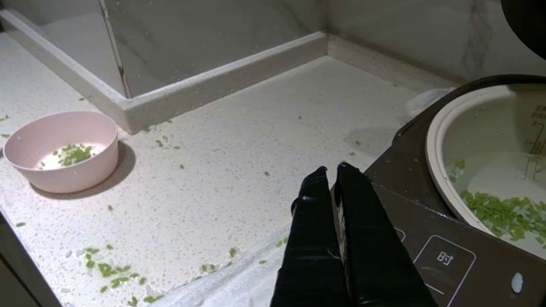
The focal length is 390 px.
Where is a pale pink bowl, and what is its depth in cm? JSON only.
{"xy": [71, 127], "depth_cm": 49.1}
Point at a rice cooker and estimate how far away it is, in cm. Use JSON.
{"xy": [533, 177], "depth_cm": 36.3}
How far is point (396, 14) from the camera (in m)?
0.64
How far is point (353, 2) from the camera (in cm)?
68.1
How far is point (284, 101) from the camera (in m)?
0.62
